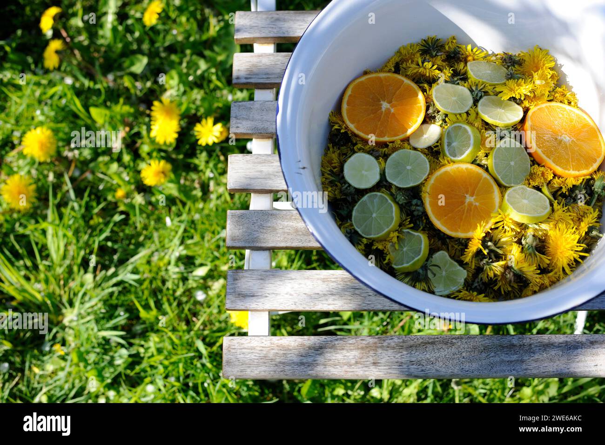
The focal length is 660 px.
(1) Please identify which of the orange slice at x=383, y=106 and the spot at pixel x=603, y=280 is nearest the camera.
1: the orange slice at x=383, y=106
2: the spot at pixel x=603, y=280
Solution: 2: the spot at pixel x=603, y=280
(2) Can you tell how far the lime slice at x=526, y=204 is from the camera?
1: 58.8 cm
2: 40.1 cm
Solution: 1: 58.8 cm
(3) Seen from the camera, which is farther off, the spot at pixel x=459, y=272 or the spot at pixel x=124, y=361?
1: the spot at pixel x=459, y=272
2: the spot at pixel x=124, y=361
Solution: 2: the spot at pixel x=124, y=361
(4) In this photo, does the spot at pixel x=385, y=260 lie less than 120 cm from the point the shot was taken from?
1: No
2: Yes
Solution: 2: Yes
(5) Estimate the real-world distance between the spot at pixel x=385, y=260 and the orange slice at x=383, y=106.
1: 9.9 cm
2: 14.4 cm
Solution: 2: 14.4 cm
